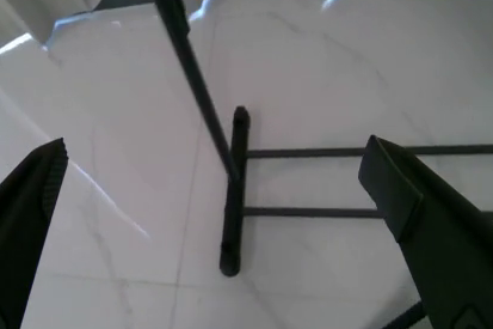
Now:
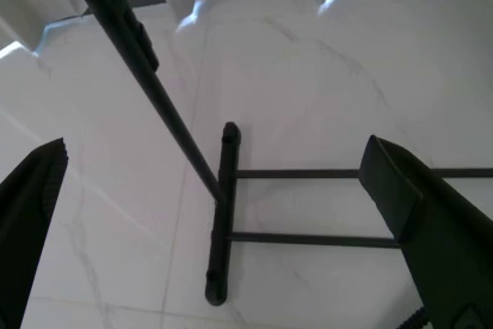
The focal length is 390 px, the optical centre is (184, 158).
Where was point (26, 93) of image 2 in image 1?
[38, 83]
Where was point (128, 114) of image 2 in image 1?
[139, 101]
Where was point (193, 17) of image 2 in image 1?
[202, 12]
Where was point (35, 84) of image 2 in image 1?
[46, 74]
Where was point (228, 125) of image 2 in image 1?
[239, 108]
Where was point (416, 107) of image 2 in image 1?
[417, 91]
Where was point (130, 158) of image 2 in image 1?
[143, 142]
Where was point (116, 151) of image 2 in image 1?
[128, 135]
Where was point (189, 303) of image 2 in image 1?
[203, 275]
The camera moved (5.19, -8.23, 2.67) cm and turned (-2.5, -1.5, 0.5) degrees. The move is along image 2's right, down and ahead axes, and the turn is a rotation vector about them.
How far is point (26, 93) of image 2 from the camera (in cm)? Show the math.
Same point in image 1: (38, 83)
Lens distortion: small
Corrected for the turn = (38, 83) rotated by (2.5, 1.5, -0.5) degrees = (48, 67)
Shift in y = 67 - 93 = -26 px
Pixels from centre = 67 - 158 = -91 px
Depth = (focal length * move down - pixels from centre * move ahead) / shift = (390 * (-8.23) - (-91) * 2.67) / (-26) = (-3209.7 - (-242.97)) / (-26) = -2966.73 / (-26) = 114.1 cm
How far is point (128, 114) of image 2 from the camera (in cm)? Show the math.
Same point in image 1: (139, 101)
Lens distortion: small
Corrected for the turn = (139, 101) rotated by (2.5, 1.5, -0.5) degrees = (148, 84)
Shift in y = 84 - 114 = -30 px
Pixels from centre = 84 - 158 = -74 px
Depth = (focal length * move down - pixels from centre * move ahead) / shift = (390 * (-8.23) - (-74) * 2.67) / (-30) = (-3209.7 - (-197.58)) / (-30) = -3012.12 / (-30) = 100.4 cm
